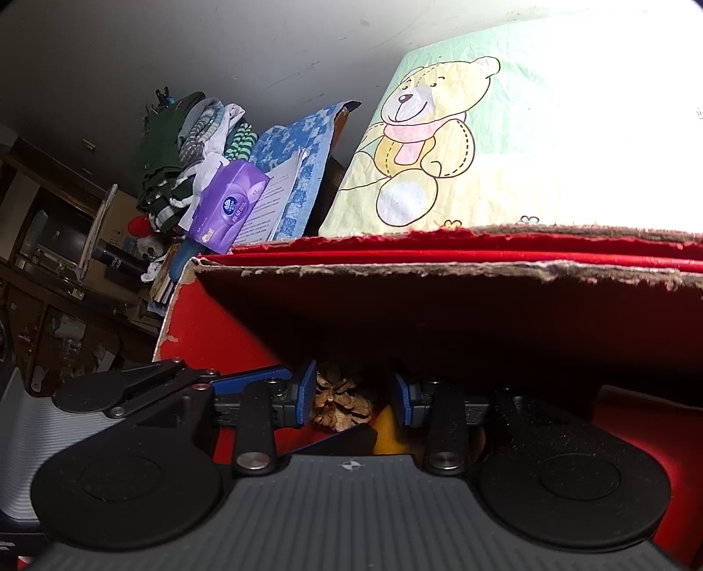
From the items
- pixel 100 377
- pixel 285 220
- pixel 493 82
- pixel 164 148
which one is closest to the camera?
pixel 100 377

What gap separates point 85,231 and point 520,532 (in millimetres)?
4339

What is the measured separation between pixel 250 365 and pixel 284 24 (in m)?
0.55

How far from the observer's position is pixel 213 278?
0.19 m

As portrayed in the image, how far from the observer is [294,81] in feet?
1.84

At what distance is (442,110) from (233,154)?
0.44 meters

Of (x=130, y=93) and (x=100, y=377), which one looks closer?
(x=100, y=377)

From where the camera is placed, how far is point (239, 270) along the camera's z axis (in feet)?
0.47

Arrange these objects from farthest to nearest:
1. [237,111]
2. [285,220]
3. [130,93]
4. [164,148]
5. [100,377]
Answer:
[130,93], [237,111], [164,148], [285,220], [100,377]

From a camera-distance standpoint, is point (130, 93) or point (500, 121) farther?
point (130, 93)

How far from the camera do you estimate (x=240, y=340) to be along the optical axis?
8.46 inches

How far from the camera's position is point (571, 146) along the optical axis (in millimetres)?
197

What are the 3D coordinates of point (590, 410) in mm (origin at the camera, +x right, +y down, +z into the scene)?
(99, 53, 102)

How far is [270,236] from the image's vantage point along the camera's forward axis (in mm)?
428

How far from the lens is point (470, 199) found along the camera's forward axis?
241 mm

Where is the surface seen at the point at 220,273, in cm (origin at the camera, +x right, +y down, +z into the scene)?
(-7.2, -0.5, 16.7)

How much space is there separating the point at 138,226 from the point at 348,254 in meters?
0.95

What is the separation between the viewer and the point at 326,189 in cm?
48.2

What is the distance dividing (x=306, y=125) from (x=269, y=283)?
18.66 inches

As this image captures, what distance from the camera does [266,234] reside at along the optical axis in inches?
17.33

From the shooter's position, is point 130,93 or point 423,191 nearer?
point 423,191

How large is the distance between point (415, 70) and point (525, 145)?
24.1 centimetres

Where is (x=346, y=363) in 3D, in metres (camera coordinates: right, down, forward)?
(-0.005, 0.049, 0.198)
